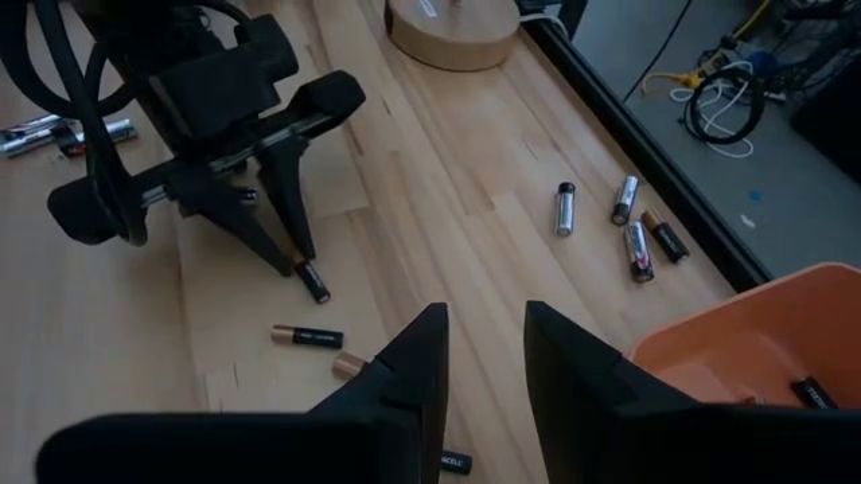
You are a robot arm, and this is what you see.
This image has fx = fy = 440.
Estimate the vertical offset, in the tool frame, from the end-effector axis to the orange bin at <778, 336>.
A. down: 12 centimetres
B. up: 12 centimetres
A.
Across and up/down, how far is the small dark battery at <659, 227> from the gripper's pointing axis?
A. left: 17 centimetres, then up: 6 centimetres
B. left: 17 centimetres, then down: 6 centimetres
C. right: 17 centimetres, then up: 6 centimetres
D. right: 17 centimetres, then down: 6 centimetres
D.
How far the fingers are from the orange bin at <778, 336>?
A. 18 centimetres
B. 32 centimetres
B.
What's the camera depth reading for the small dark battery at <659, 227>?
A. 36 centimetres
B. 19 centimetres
A.
